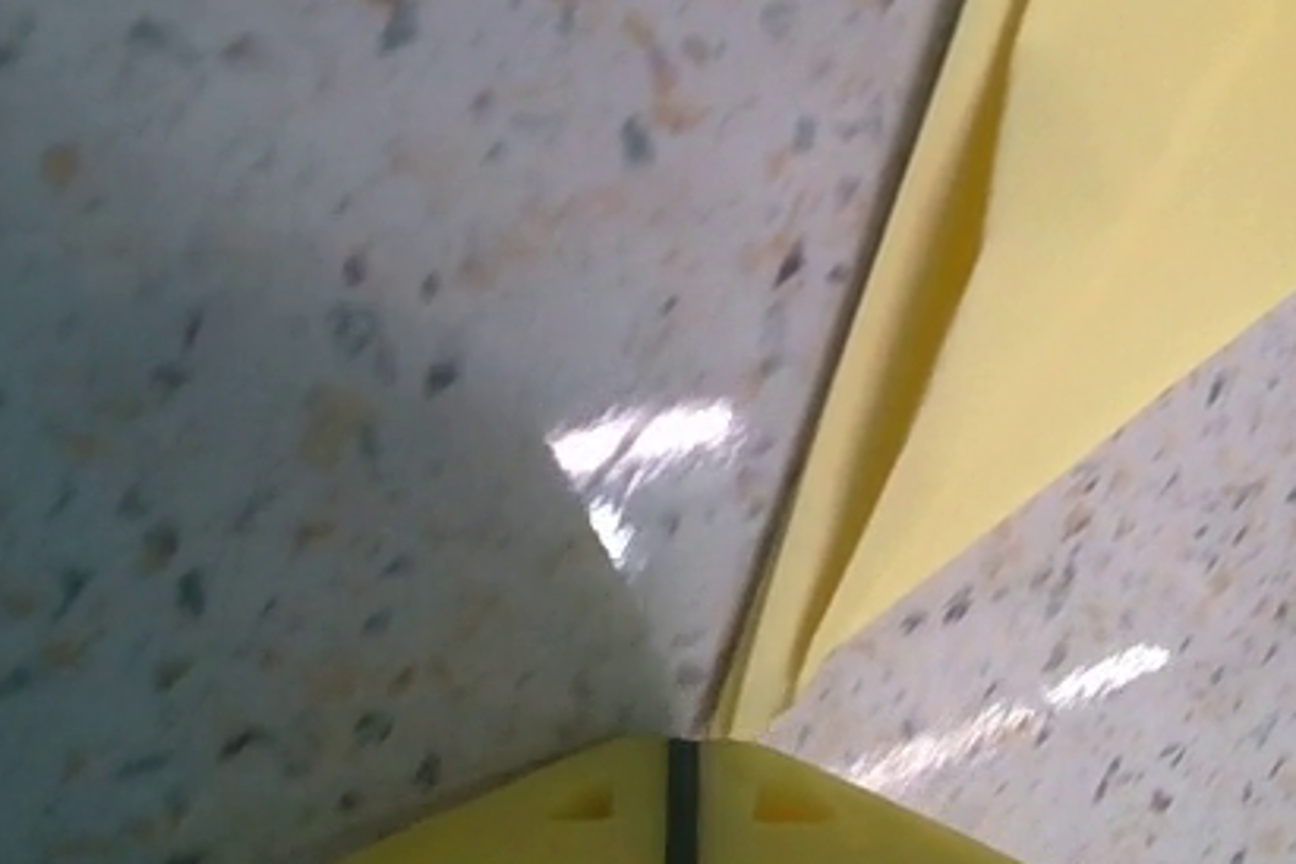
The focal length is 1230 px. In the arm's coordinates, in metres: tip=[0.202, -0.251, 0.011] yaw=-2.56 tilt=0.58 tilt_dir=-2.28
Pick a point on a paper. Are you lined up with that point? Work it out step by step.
Paper: at (1206, 74)
Spot straight below the gripper: (668, 787)
Gap right in the image ~ 0.051 m
Gap up in the image ~ 0.052 m
Image right, in the arm's axes = (cos(yaw), sin(yaw)) = (cos(-2.56), sin(-2.56)) = (-0.836, -0.549)
Image up, in the arm's axes = (-sin(yaw), cos(yaw)) = (0.549, -0.836)
Move = gap right * image right + gap up * image up = 0.051 * (-0.836, -0.549) + 0.052 * (0.549, -0.836) = (-0.014, -0.071) m
New position = tip + move = (0.202, -0.251) + (-0.014, -0.071) = (0.188, -0.322) m
Distance to move = sqrt((-0.014)**2 + (-0.071)**2) = 0.072 m
Lined up (within 0.02 m)? 0.072 >= 0.02, so no
